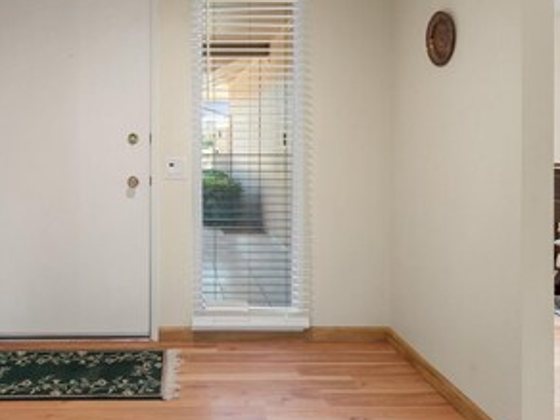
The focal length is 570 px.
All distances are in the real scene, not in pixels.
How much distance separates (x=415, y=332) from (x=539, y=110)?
1516mm

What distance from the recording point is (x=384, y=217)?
3678 mm

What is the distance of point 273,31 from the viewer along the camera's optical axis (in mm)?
3430

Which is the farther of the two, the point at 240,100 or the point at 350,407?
the point at 240,100

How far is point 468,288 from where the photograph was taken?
2.78 m

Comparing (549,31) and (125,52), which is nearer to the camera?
(549,31)

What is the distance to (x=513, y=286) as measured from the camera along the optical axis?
2430mm

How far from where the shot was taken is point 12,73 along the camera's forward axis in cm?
313

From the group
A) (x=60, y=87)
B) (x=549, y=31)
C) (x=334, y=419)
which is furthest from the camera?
(x=60, y=87)

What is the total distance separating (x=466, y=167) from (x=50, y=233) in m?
2.30

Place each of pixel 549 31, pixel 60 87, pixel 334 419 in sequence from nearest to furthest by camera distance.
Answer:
pixel 549 31 → pixel 334 419 → pixel 60 87

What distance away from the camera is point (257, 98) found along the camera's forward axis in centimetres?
347

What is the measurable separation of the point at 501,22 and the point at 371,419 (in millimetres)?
1772

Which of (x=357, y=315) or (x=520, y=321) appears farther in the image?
(x=357, y=315)

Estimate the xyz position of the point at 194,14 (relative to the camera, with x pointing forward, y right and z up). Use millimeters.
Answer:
(3288, -517, 1183)

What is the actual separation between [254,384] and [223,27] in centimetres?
203

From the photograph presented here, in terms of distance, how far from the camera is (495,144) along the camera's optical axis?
2.48m

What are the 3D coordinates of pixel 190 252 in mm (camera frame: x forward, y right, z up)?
(3481, -561, -251)

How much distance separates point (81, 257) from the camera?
333cm

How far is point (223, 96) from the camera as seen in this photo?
11.2ft

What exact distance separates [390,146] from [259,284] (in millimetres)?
1170

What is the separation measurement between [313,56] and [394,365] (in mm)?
1825

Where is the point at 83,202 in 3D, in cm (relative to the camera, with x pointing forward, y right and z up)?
(330, -120, 5)
